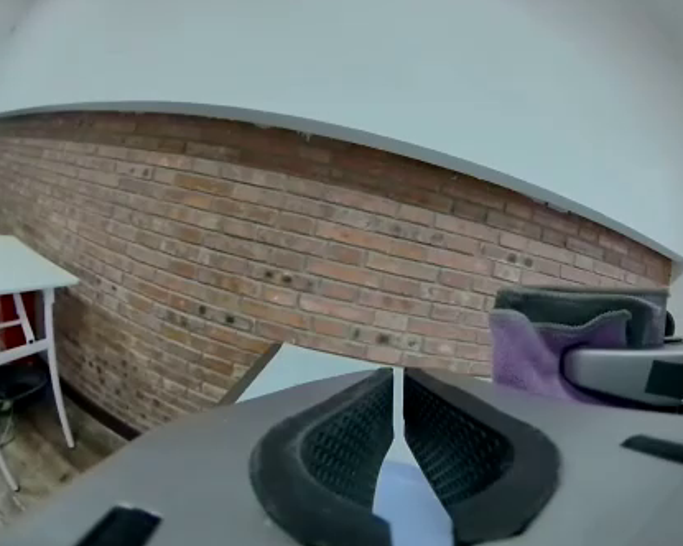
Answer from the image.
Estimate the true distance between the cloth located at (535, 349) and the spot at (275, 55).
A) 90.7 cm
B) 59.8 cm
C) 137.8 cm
A) 90.7 cm
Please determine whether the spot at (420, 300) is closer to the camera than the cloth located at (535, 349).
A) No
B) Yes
A) No
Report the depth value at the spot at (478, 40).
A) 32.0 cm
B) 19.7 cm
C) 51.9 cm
C) 51.9 cm
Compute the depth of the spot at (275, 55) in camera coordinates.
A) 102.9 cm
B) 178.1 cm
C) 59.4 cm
C) 59.4 cm
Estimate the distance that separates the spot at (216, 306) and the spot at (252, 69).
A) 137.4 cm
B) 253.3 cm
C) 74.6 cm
C) 74.6 cm
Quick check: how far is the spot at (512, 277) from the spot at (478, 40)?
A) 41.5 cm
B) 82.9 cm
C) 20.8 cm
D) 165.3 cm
B) 82.9 cm
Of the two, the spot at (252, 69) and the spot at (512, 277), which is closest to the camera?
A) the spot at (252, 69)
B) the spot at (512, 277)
A) the spot at (252, 69)
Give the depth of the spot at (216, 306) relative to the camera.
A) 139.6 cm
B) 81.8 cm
B) 81.8 cm
